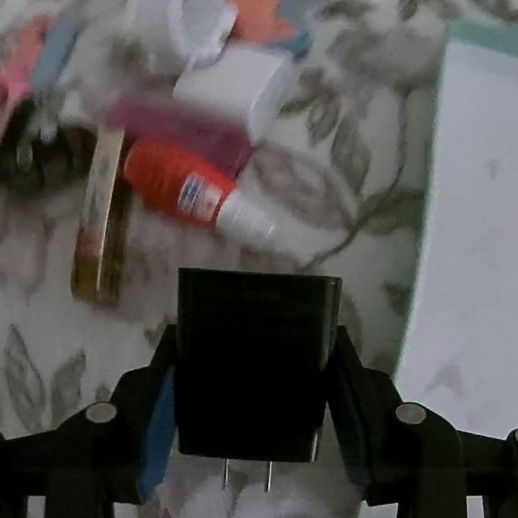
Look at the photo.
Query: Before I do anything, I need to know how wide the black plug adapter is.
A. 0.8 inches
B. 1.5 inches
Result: B
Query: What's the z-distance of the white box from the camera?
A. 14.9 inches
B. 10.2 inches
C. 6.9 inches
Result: C
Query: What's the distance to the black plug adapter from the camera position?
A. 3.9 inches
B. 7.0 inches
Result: A
